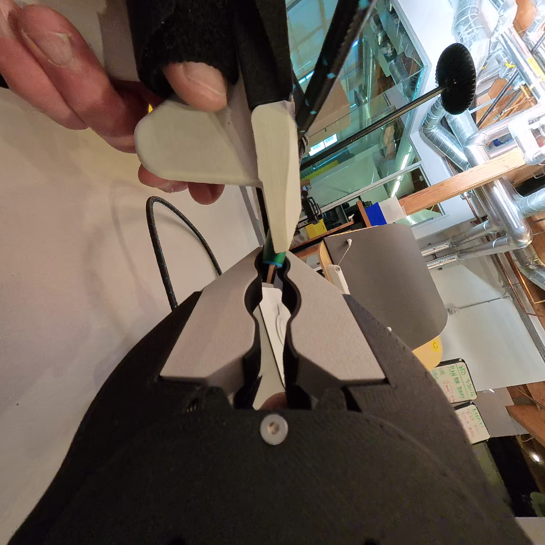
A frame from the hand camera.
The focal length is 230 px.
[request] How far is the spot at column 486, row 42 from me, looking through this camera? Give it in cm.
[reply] 219.2 cm
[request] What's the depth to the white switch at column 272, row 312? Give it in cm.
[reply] 53.4 cm
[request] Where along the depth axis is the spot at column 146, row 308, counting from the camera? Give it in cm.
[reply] 24.6 cm
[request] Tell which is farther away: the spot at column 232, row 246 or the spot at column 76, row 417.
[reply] The spot at column 232, row 246
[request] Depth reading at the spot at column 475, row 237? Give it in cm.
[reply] 315.9 cm
